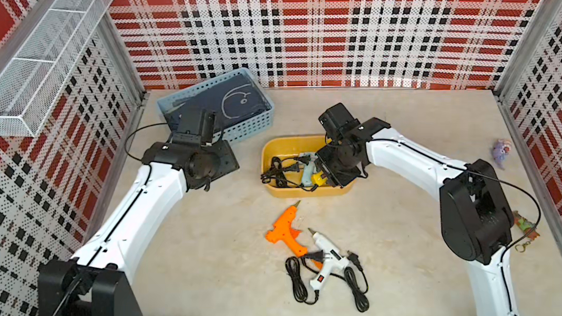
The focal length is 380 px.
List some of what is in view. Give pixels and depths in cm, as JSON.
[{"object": "orange glue gun", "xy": [282, 230], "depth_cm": 92.6}, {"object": "white glue gun", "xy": [334, 259], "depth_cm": 87.0}]
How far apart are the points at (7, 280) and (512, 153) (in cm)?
121.5
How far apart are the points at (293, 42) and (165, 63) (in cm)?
40.8
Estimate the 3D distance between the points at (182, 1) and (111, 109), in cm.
38.5
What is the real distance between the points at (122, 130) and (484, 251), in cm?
106.7
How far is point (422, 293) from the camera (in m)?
0.862
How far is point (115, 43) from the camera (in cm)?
109.2
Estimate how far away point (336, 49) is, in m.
1.185
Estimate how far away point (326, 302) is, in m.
0.833
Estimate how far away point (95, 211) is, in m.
1.025
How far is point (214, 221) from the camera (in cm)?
95.2
